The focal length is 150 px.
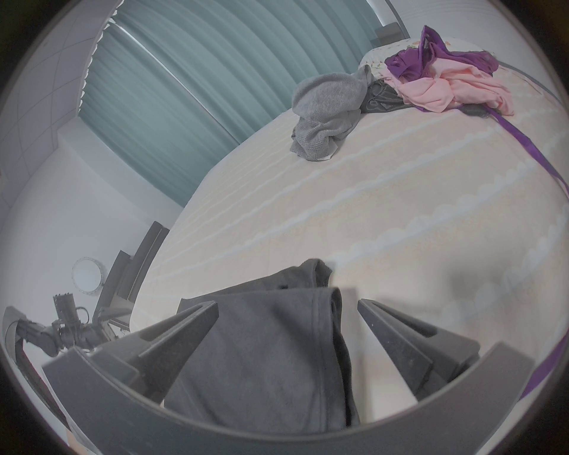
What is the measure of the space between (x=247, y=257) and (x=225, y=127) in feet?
5.314

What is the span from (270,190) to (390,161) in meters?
0.217

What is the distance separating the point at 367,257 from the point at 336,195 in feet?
0.312

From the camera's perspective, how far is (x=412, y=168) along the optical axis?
14.0 centimetres

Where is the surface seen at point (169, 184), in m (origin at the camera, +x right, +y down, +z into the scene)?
(-1.780, -0.675, 1.984)

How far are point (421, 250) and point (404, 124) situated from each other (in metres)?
0.225

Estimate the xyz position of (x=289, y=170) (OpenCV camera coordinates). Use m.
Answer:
(0.011, -0.120, 0.310)

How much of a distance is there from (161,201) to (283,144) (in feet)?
8.416

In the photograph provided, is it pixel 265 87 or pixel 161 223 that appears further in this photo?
pixel 161 223

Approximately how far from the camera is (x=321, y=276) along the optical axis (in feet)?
0.437

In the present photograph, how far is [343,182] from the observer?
196 mm

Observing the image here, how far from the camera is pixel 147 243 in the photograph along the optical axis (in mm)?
1785

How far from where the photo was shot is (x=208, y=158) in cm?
163.2

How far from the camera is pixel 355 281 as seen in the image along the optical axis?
0.397ft

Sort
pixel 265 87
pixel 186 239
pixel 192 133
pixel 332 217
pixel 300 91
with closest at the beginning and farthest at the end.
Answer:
pixel 332 217
pixel 300 91
pixel 186 239
pixel 265 87
pixel 192 133

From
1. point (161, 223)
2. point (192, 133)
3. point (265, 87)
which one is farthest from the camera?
point (161, 223)

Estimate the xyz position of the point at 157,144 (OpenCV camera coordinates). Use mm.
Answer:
(-1602, -1059, 1448)

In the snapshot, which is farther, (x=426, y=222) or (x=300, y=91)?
(x=300, y=91)

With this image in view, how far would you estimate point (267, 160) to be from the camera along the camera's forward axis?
0.432 metres

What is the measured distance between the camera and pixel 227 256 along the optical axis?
0.872 feet

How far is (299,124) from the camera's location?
0.262 m

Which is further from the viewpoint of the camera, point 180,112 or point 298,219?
point 180,112

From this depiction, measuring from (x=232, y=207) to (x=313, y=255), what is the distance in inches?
11.31
